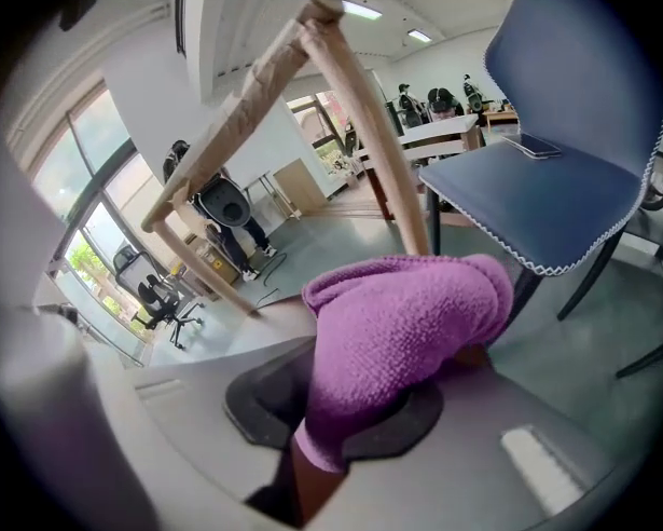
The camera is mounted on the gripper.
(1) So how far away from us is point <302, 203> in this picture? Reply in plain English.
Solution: Approximately 261.9cm.
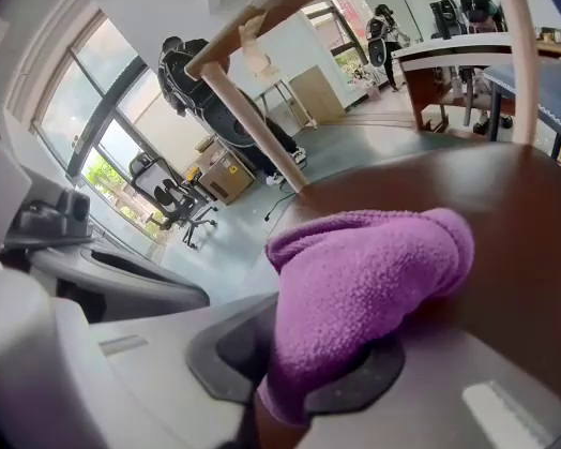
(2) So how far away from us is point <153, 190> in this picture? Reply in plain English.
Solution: Approximately 150.6cm.
